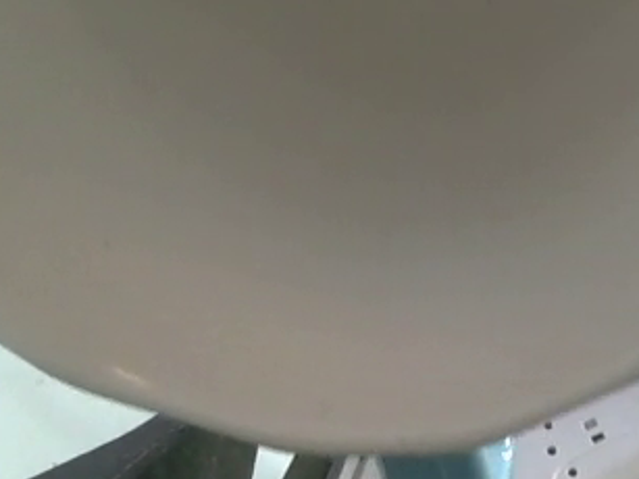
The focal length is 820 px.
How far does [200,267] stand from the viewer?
9.3 cm

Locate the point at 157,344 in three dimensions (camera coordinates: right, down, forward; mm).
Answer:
(-16, 11, 88)

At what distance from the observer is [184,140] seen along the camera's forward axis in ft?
0.322

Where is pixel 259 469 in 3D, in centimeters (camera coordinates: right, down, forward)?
(-4.3, 16.8, 60.0)

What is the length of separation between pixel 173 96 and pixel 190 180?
0.033 feet

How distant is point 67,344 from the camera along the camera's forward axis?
87 mm

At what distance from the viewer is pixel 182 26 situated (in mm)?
100

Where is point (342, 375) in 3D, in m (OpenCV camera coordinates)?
(0.003, 0.014, 0.086)

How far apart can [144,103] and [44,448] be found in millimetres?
426

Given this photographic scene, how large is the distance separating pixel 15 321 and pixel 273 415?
2.7 cm

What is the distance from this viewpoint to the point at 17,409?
48.6 centimetres

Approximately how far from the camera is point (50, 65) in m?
0.095

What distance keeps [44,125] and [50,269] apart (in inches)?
0.64

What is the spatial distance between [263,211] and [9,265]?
0.027 metres

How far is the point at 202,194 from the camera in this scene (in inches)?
3.81

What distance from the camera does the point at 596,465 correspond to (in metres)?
0.470

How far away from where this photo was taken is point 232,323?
90mm
